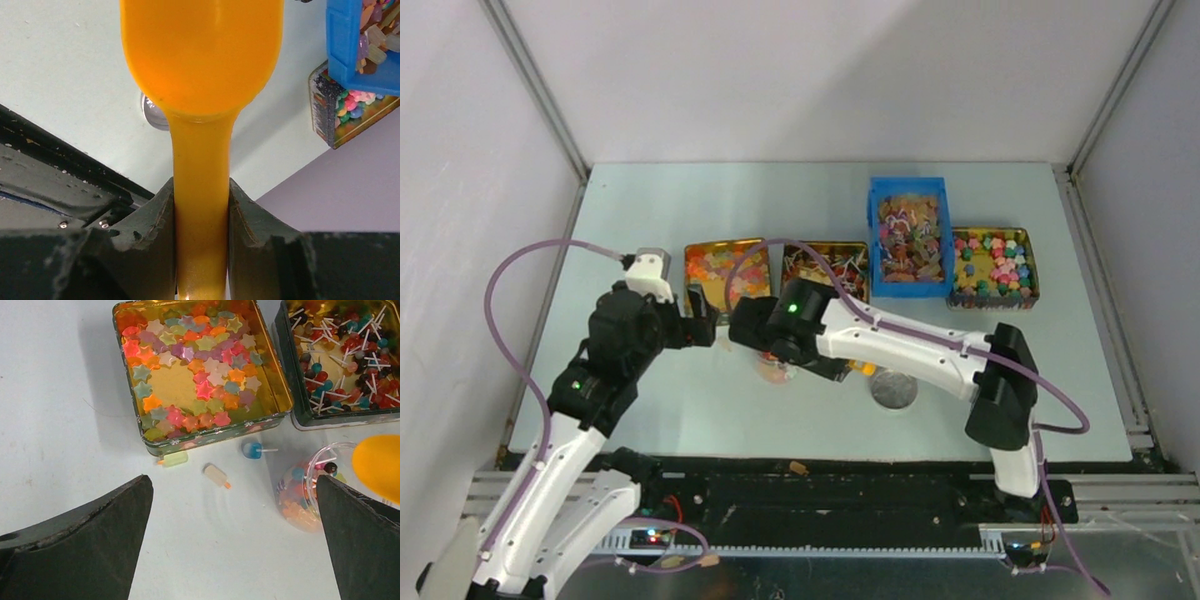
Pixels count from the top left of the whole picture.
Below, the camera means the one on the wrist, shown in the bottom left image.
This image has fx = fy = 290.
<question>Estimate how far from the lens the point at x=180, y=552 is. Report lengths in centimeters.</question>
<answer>32.1</answer>
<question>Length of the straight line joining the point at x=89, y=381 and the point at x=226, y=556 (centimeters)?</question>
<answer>26.0</answer>
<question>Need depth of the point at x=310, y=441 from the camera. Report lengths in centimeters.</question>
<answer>36.2</answer>
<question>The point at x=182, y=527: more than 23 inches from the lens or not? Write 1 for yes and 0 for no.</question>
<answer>0</answer>
